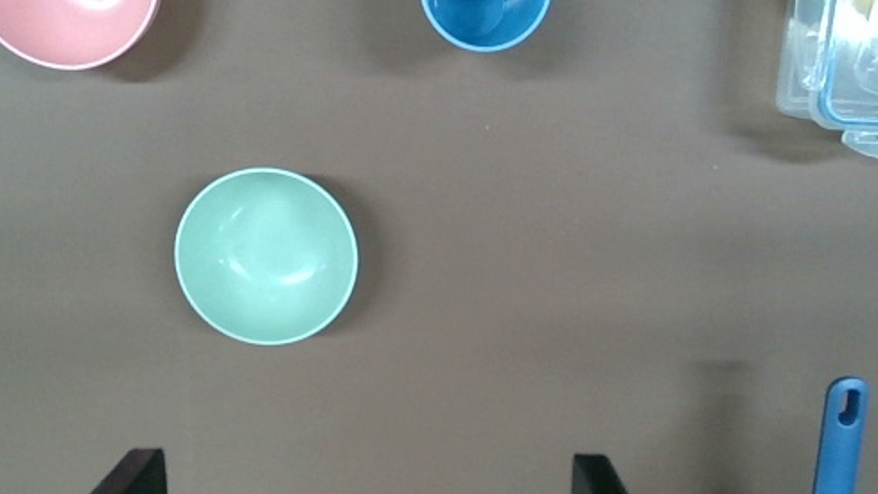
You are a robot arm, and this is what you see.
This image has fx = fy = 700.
**Question:** Where does the green bowl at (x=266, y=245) sit, left or right, with respect to the gripper?
A. left B. right
**Answer:** A. left

**Question:** Camera-to-green bowl range?
A. 22.2 in B. 13.0 in
**Answer:** A. 22.2 in

